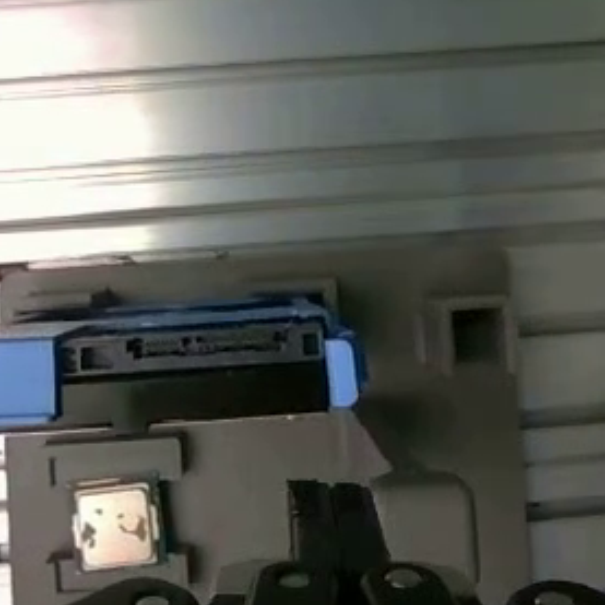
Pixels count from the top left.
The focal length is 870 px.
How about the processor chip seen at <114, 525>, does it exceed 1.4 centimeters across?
yes
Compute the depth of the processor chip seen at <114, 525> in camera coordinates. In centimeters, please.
34.7 centimeters
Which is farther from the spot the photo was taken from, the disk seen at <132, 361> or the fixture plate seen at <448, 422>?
the fixture plate
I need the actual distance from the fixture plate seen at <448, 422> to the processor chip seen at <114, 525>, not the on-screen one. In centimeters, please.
14.5 centimeters
